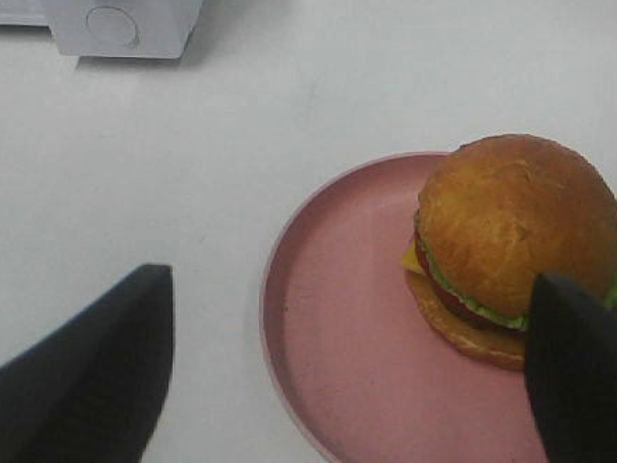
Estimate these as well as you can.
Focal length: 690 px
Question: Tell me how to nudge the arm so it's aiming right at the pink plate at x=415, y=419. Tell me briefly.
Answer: Go 32 millimetres right and 181 millimetres down.

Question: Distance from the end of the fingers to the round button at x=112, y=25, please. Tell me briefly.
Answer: Roughly 436 millimetres.

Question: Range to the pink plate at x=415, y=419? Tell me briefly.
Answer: 346 millimetres from the camera.

